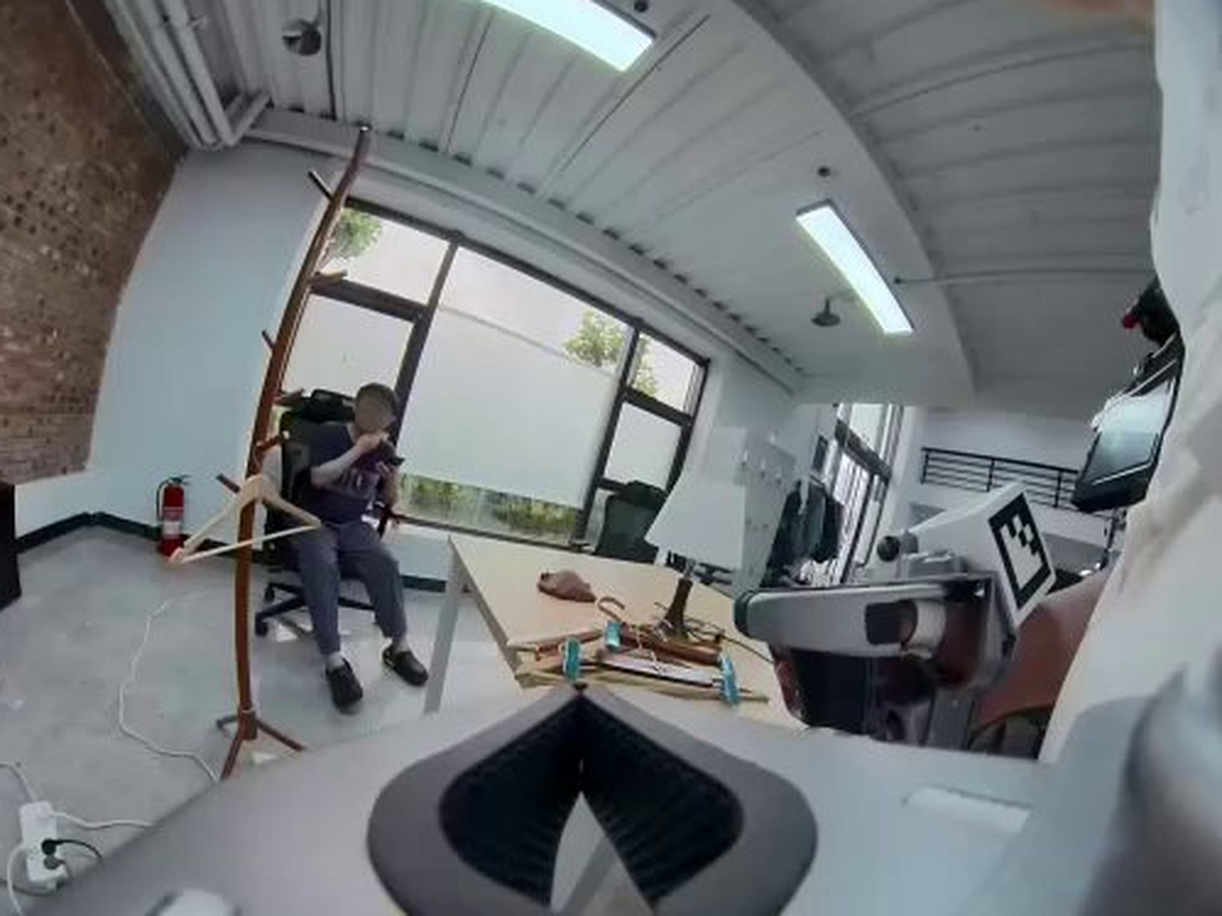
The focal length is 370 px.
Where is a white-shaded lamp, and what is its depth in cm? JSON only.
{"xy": [699, 525], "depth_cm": 72.2}
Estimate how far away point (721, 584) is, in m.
2.866
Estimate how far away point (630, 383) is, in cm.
325.4
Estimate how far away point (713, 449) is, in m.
3.270
